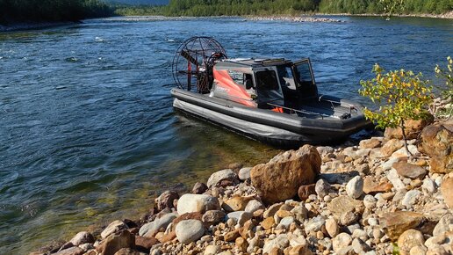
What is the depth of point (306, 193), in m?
6.594
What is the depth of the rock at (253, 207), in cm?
665.6
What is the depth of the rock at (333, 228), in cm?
522.3
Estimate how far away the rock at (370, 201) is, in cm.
576.2
